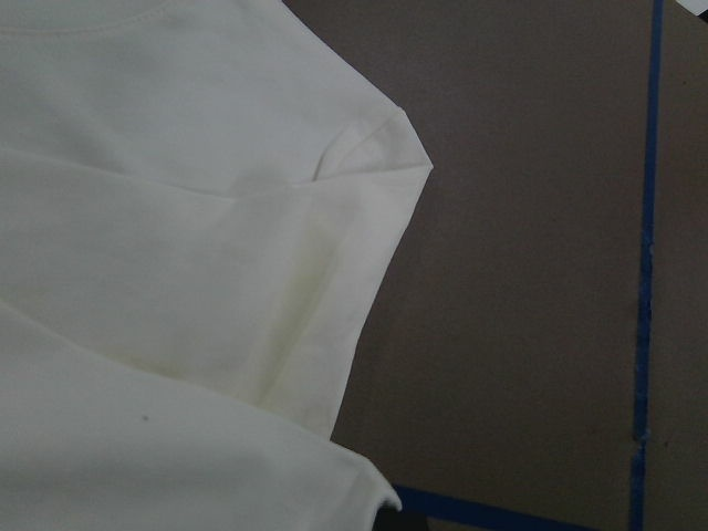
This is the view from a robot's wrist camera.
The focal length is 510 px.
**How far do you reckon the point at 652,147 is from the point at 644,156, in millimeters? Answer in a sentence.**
Going straight from the point at 652,147 to the point at 644,156 covers 12 mm.

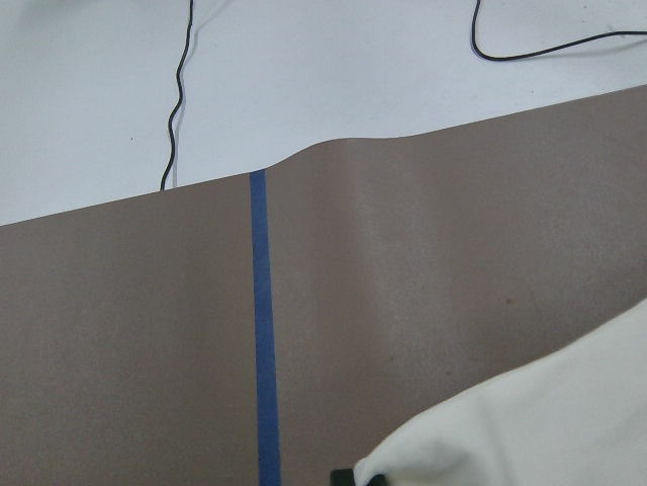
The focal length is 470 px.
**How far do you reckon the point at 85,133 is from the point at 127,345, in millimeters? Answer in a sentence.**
Going straight from the point at 85,133 to the point at 127,345 covers 361 mm.

